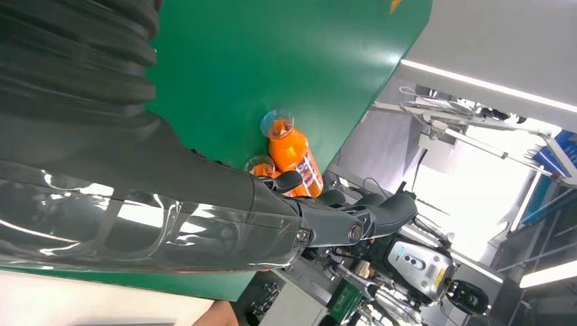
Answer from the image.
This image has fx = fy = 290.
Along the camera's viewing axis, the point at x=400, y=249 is 69 inches out.
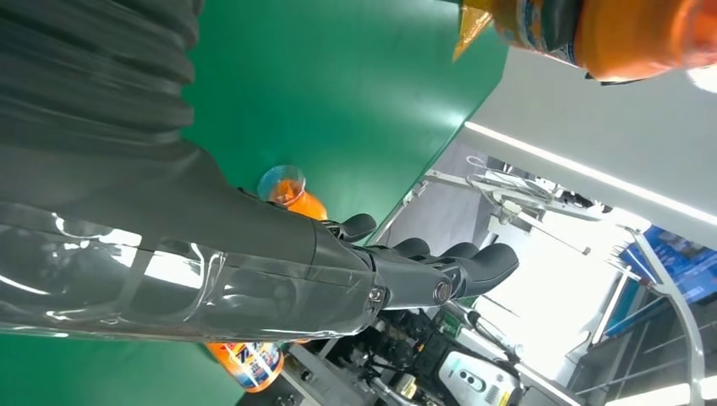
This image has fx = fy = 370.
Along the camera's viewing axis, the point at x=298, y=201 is 19 inches out.
